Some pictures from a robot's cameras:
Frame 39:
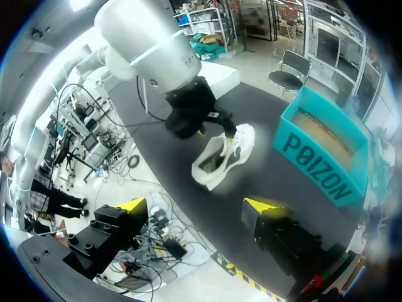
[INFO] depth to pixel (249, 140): 435 millimeters
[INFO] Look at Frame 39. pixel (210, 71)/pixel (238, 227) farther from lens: pixel (210, 71)
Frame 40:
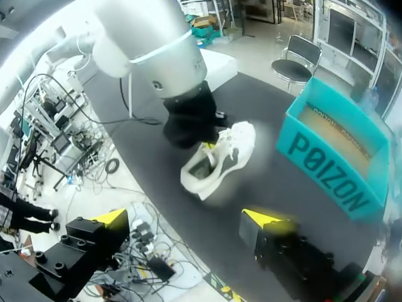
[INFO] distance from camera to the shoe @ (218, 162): 405 millimeters
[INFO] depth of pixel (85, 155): 1628 millimeters
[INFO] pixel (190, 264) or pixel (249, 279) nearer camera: pixel (249, 279)
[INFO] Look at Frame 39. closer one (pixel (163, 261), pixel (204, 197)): pixel (204, 197)
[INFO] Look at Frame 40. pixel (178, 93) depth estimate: 211 millimeters
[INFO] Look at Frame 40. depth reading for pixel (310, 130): 315 millimeters
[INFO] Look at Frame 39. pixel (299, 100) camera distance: 426 millimeters
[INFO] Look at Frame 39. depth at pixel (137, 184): 1430 millimeters
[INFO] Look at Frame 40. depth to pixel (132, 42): 138 millimeters
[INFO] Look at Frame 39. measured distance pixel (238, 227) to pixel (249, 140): 294 millimeters
